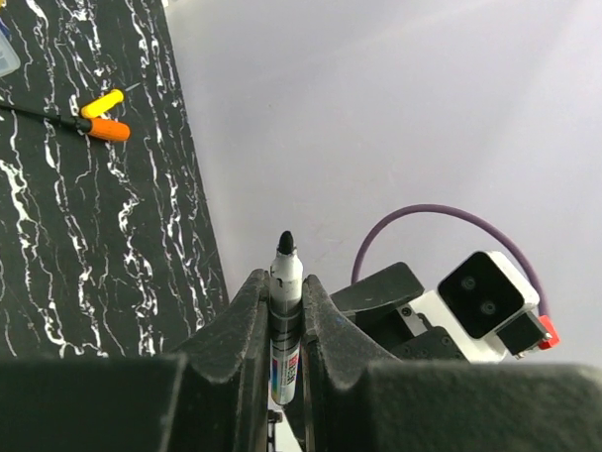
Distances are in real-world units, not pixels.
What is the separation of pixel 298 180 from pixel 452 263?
0.30 meters

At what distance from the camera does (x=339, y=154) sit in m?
0.77

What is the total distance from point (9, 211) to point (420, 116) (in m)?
0.60

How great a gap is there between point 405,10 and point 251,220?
454 millimetres

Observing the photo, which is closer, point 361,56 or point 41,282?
point 41,282

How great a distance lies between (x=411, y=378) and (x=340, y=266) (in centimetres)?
74.7

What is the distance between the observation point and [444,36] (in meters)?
0.71

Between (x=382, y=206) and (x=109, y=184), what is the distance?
438 millimetres

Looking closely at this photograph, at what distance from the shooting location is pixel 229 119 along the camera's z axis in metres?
0.83

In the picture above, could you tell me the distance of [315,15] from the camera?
2.528 feet

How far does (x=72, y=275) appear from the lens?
470 mm

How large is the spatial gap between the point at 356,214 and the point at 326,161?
0.11 meters

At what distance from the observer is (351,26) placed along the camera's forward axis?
752 mm

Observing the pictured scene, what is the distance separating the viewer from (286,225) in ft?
2.63

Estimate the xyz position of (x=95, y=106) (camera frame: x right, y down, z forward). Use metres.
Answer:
(-0.265, -0.154, 0.546)

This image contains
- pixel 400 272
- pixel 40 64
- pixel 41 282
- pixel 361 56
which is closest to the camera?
pixel 400 272

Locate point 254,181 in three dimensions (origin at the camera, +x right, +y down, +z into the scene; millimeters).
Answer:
(-88, -84, 819)

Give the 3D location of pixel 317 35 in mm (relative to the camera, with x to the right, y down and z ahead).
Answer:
(29, -342, 771)

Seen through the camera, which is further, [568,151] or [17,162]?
[568,151]

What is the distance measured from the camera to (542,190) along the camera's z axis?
0.67 metres

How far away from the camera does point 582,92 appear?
64.8 centimetres

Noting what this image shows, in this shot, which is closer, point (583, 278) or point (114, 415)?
point (114, 415)

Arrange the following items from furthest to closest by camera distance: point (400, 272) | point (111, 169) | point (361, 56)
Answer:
point (361, 56), point (111, 169), point (400, 272)
